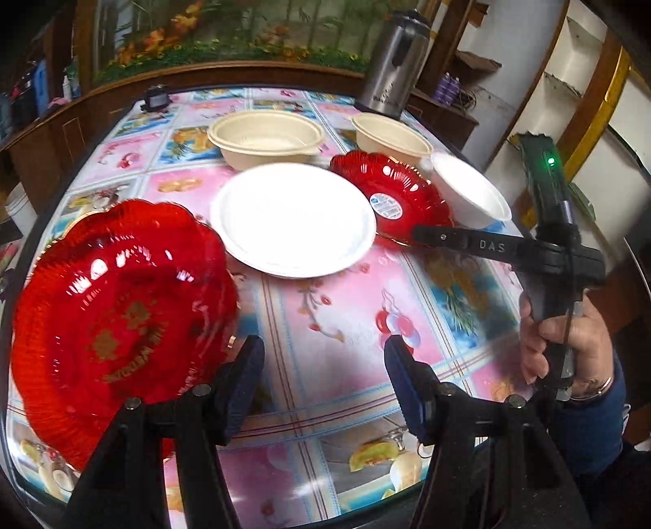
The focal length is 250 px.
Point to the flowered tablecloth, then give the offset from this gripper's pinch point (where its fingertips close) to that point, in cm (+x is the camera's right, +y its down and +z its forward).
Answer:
[346,309], offset (1.8, -0.6, 7.3)

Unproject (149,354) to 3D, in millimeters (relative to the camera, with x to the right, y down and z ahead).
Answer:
(-127, 57, 141)

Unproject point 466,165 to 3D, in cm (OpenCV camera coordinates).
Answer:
(24.0, -18.5, 34.6)

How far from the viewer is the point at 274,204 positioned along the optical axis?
0.739 feet

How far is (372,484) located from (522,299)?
0.604ft

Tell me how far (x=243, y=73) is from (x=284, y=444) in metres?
1.364

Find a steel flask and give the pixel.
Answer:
(395, 61)

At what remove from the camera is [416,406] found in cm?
7.0

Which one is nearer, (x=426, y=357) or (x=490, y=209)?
(x=426, y=357)

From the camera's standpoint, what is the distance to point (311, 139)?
0.295 metres

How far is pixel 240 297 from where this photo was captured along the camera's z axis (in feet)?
0.618

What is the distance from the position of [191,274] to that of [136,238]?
6.1 cm

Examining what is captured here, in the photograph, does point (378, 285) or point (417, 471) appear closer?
point (417, 471)

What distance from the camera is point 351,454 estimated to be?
13.4 centimetres

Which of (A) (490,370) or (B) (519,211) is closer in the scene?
(A) (490,370)

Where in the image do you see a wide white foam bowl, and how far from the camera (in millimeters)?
(293, 220), 231 millimeters

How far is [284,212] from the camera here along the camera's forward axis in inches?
9.03

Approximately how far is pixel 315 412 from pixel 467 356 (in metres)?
0.150

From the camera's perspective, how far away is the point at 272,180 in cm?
21.8

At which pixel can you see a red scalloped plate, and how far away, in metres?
(122, 309), 0.151 metres

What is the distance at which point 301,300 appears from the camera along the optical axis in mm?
199
